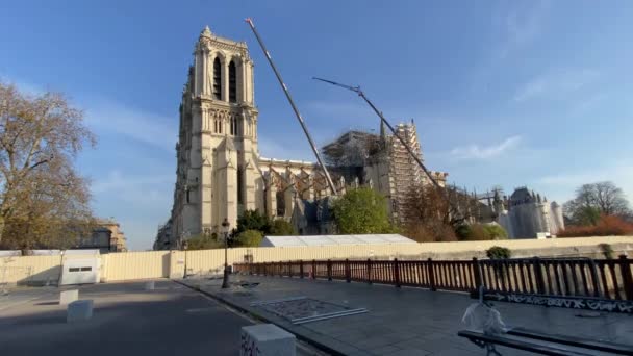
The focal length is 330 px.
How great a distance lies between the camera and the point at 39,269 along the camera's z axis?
81.3ft

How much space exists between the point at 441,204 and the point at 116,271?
42123 mm

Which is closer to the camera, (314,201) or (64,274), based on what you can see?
(64,274)

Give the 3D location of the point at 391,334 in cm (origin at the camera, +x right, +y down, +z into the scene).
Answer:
(121, 250, 530)

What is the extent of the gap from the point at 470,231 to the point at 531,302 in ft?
153

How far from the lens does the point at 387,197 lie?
6431 centimetres

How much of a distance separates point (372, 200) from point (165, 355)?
42.0m

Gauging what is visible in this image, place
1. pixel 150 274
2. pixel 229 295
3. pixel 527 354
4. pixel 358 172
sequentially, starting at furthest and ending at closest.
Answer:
pixel 358 172
pixel 150 274
pixel 229 295
pixel 527 354

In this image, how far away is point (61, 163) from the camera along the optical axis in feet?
84.2

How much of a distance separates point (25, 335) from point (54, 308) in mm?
5005

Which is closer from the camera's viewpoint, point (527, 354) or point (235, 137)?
point (527, 354)

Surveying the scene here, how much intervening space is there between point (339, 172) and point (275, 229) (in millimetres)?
32296

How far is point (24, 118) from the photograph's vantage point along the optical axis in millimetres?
24016

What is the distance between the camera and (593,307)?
10.8 feet

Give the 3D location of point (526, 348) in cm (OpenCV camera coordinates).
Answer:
(187, 152, 296)

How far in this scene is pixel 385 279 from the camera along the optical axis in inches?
478

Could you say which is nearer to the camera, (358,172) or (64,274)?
(64,274)

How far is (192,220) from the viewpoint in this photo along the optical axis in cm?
5172

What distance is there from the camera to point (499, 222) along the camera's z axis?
236ft

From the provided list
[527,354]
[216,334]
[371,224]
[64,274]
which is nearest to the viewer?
[527,354]

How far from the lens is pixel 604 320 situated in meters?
5.30

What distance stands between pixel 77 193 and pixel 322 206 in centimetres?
3544

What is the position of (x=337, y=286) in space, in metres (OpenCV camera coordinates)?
(0.79, 4.05, 12.34)
